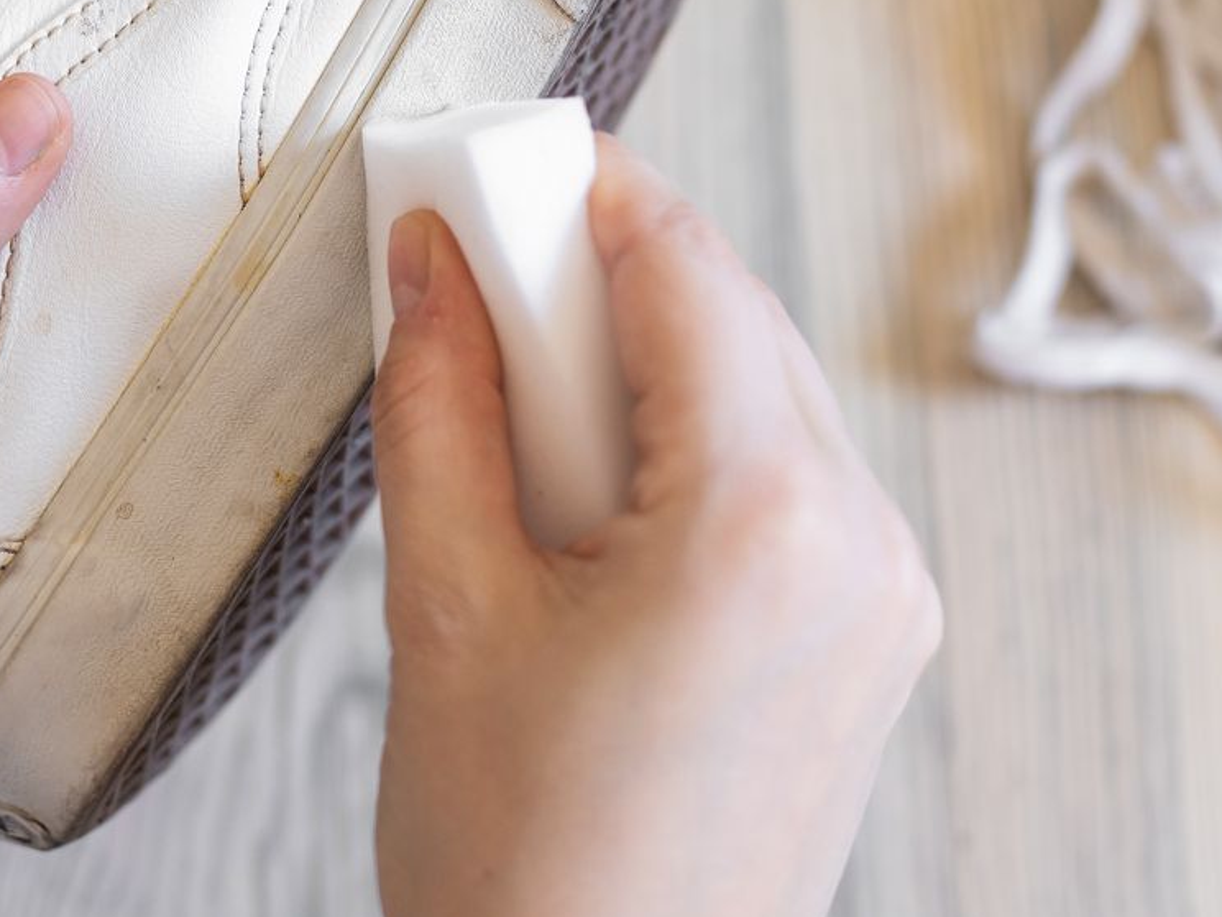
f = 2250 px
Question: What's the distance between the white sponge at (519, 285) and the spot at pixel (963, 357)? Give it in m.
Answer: 0.200

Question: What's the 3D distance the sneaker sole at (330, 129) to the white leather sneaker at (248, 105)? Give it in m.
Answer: 0.014

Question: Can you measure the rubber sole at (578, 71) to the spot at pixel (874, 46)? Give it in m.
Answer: 0.138

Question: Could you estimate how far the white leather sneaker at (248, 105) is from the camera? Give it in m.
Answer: 0.369

